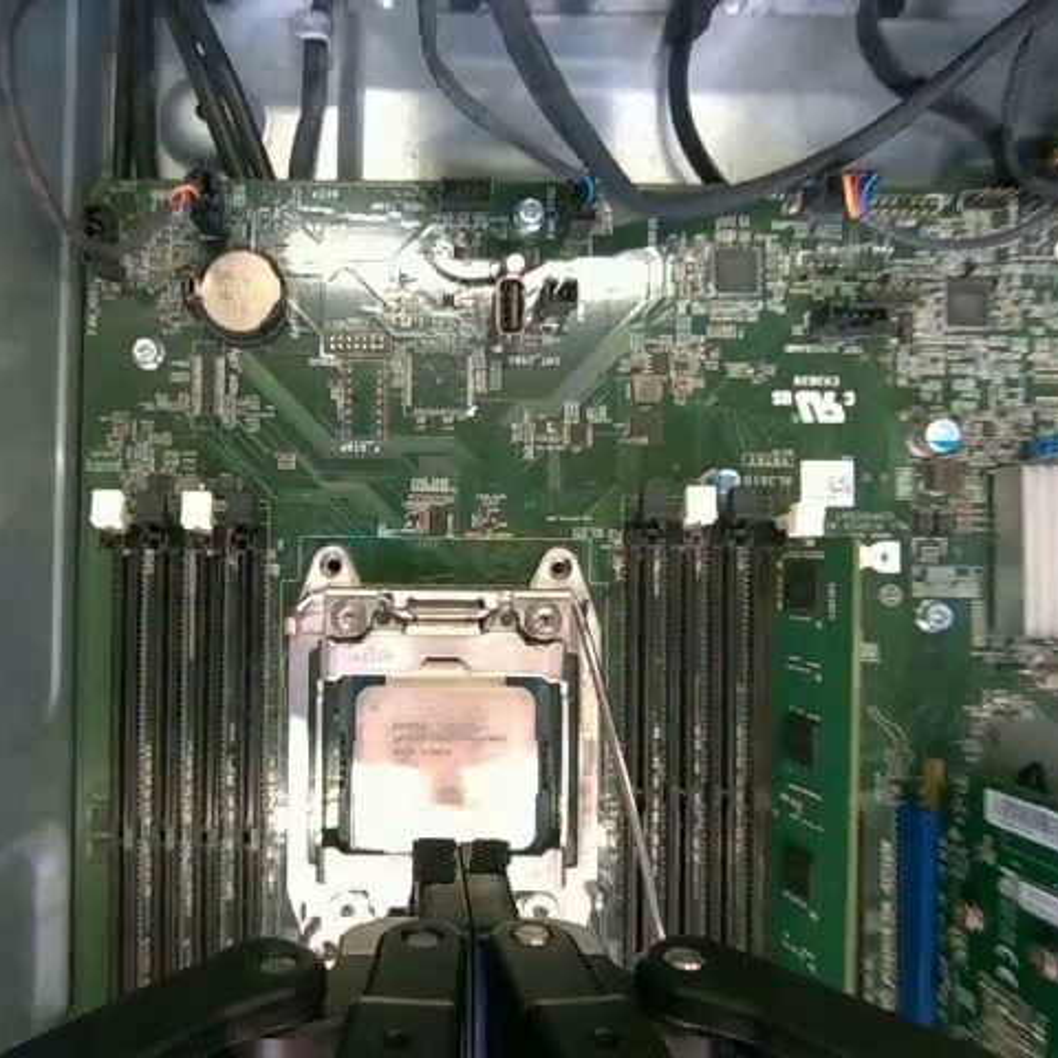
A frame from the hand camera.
Given a maximum jaw aperture of 1cm, is the round silver battery at (236, 287) too wide to be grasped between the jaws? Answer yes or no.
yes
is the cpu cover at (305, 752) down or up from the round silver battery at (236, 287) in the frame
down
What is the camera-frame offset (left/right, up/down, forward/back) of the round silver battery at (236, 287) relative to the green motherboard at (375, 400)? (Unit: centimeters) Count left and up and forward as positive.
3.3, 2.6, -0.5
To be horizontally centred in the wrist-camera photo, does the cpu cover at (305, 752) need to move right or left?
right
